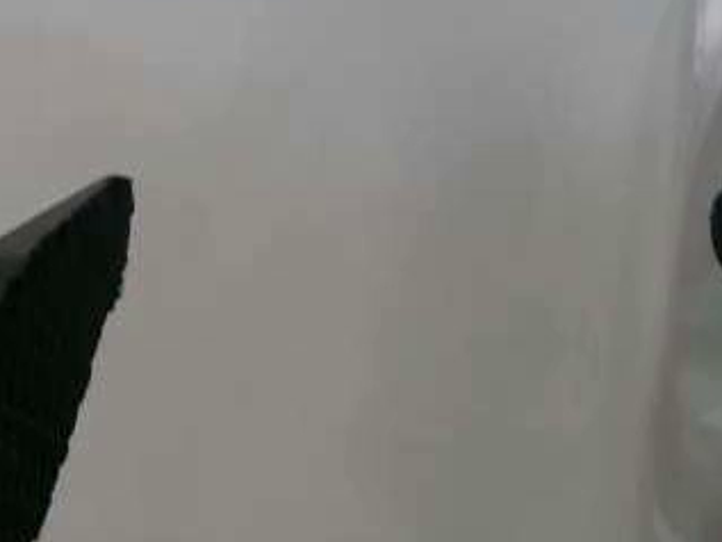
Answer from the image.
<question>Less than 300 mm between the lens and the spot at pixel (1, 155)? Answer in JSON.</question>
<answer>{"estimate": false}</answer>
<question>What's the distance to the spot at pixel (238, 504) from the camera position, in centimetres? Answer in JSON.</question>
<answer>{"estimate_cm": 60.5}</answer>
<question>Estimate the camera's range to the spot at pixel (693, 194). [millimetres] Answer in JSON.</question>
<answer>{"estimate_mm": 447}</answer>
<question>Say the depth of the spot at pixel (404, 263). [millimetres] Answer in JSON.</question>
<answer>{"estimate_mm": 528}</answer>
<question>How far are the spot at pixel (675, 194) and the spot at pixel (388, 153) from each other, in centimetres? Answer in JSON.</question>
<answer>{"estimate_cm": 19.0}</answer>
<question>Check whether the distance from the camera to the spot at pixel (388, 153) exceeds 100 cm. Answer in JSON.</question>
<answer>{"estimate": false}</answer>
